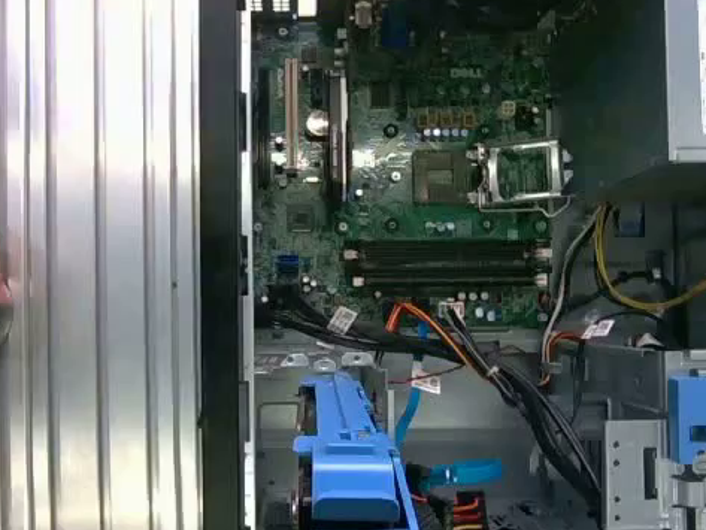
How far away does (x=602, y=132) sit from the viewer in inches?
16.59

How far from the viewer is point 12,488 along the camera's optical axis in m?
0.446

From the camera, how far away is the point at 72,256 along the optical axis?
0.466 metres

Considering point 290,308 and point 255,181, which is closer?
point 290,308

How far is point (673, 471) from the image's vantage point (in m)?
0.330

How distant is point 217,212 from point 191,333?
0.196 m

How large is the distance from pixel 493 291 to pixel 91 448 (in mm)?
345

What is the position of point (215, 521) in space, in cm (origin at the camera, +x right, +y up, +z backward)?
(-7.0, -13.2, -29.1)

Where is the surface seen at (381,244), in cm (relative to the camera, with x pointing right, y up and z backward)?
(2.1, 1.6, -46.5)

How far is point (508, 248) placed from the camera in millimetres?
473

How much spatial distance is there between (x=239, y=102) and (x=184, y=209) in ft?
0.617

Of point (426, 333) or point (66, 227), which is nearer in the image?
point (426, 333)

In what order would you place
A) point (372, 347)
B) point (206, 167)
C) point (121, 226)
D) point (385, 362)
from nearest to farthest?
point (206, 167)
point (372, 347)
point (385, 362)
point (121, 226)

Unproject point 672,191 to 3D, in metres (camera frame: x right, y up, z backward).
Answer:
(0.224, 0.051, -0.437)

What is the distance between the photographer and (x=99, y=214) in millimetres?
473

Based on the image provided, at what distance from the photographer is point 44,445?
451 mm

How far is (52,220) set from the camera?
0.466m

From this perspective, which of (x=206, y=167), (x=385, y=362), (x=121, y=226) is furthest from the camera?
(x=121, y=226)

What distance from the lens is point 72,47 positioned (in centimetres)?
47.7

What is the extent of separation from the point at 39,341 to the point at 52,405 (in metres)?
0.053

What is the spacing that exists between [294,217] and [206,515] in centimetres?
24.3

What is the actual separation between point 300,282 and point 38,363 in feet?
0.735
